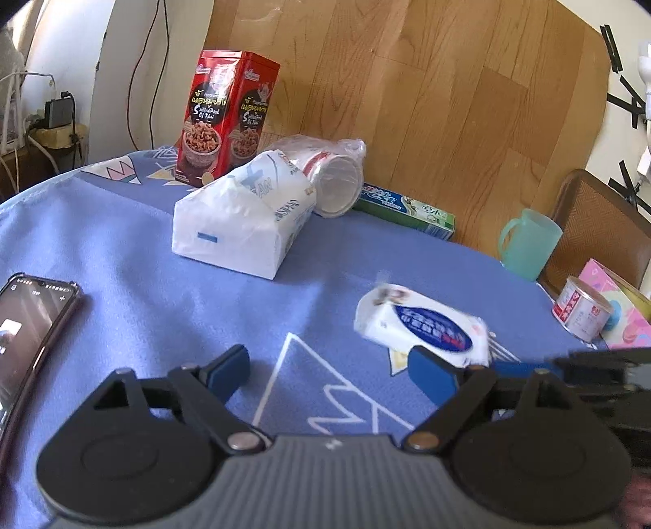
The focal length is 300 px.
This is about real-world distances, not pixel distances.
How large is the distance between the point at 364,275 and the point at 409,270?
0.205 ft

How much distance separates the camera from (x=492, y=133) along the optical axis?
42.0 cm

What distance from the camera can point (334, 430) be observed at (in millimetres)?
133

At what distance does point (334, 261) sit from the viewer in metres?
0.277

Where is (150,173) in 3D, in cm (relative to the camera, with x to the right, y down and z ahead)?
(-25.6, -15.0, 34.9)

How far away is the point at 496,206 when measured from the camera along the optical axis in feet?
1.575

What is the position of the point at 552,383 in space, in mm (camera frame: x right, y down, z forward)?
(69, 32, 74)

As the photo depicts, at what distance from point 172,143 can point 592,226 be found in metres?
0.846

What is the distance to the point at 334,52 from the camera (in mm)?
400

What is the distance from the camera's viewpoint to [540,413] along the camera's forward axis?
61 millimetres

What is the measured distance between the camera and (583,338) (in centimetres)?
28.2

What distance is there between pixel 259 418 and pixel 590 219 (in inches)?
24.50

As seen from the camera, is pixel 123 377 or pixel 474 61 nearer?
pixel 123 377

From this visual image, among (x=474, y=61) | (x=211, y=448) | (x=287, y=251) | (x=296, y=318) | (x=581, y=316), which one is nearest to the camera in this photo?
(x=211, y=448)

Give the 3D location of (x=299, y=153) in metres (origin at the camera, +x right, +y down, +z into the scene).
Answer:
(-0.045, -0.162, 0.364)

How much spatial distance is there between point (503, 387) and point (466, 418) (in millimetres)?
26

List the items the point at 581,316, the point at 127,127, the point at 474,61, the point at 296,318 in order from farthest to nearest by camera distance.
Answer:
the point at 127,127, the point at 474,61, the point at 581,316, the point at 296,318

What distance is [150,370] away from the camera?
0.125 m

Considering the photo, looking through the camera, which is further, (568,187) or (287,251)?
(568,187)

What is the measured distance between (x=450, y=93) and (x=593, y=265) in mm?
377

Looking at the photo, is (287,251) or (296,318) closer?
(296,318)

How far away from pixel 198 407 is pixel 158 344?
0.093 m

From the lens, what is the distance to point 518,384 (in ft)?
0.267
